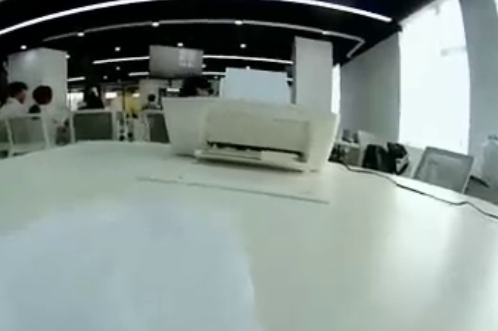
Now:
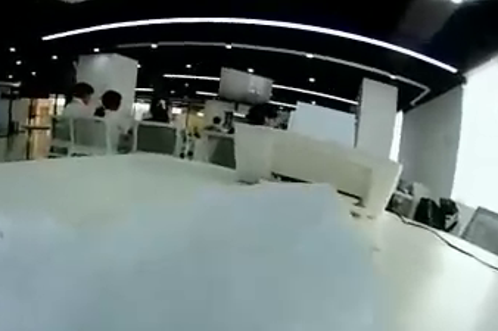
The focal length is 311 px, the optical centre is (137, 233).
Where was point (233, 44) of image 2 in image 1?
[160, 21]
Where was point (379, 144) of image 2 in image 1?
[318, 99]
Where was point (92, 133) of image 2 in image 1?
[29, 130]
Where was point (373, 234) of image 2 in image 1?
[319, 187]
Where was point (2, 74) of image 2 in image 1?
out of view
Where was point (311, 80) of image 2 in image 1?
[242, 46]
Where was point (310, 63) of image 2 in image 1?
[239, 30]
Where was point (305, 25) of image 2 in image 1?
out of view
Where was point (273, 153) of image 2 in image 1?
[206, 123]
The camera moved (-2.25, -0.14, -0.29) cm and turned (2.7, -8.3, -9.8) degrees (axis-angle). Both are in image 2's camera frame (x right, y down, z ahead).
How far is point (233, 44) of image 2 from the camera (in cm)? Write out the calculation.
Match in image 1: (160, 21)
Lens distortion: too large to triangulate
Depth ≈ 426.7 cm
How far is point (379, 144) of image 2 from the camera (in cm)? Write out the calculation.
Match in image 1: (318, 99)
Lens distortion: too large to triangulate
Depth ≈ 399.6 cm
